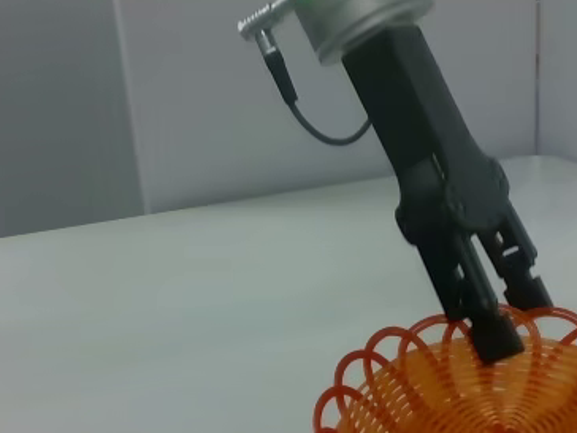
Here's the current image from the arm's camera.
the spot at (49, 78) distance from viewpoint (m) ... 1.161
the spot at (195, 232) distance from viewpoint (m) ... 0.791
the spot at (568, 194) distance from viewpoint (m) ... 0.806
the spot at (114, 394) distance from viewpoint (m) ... 0.498
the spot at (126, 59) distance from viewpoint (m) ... 0.852
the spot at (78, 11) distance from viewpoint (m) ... 1.144
